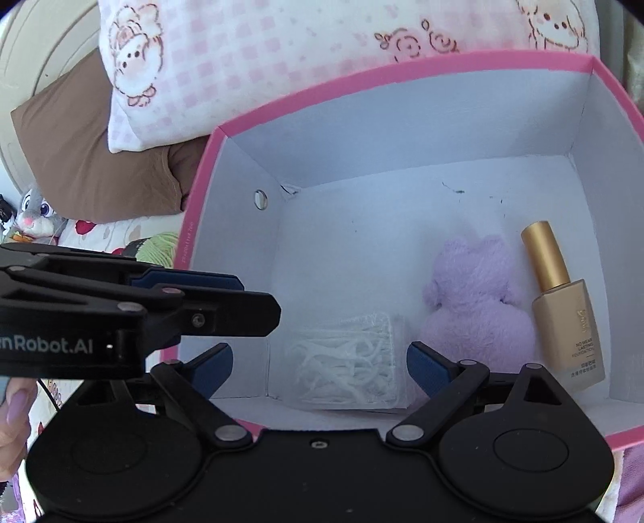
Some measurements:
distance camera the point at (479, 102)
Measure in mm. 155 millimetres
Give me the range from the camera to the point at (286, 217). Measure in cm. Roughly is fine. 29 centimetres
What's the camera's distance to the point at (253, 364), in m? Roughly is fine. 0.23 metres
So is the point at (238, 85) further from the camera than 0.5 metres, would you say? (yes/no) no
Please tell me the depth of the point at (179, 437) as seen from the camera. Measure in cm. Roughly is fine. 5 centimetres
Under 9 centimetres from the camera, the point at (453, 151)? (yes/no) no
